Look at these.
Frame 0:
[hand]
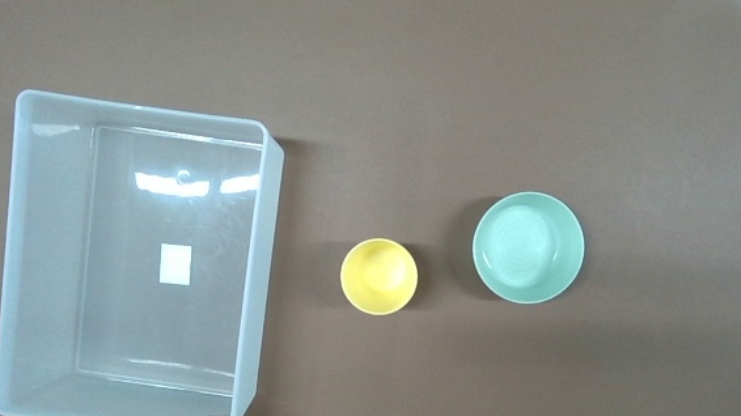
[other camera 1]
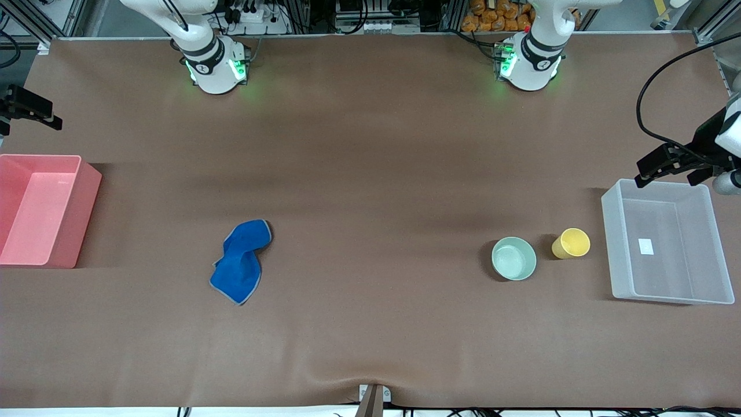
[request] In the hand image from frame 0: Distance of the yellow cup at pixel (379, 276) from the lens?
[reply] About 588 mm.
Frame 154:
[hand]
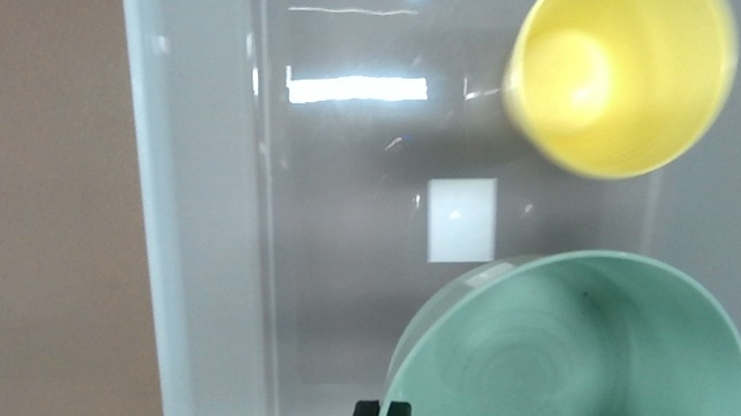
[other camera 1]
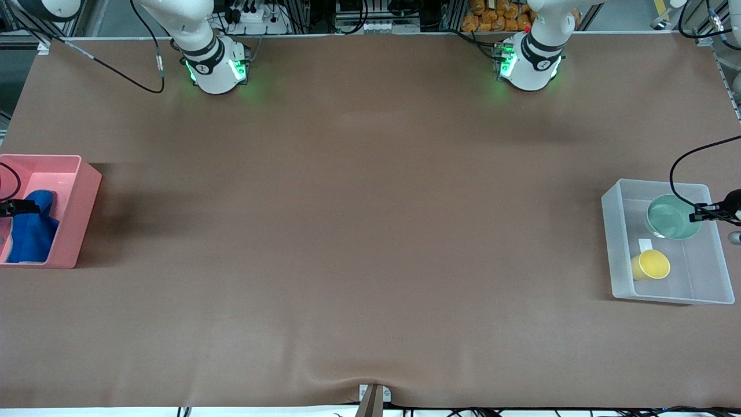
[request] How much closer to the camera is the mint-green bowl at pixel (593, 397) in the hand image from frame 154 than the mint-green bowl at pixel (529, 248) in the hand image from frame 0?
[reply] 391 mm.
